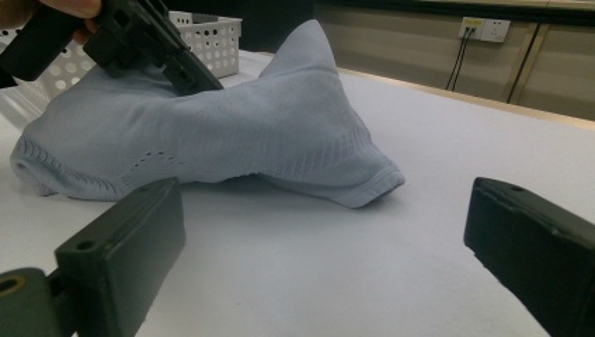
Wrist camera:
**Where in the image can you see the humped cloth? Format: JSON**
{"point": [281, 134]}

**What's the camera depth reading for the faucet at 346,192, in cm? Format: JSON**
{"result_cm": null}

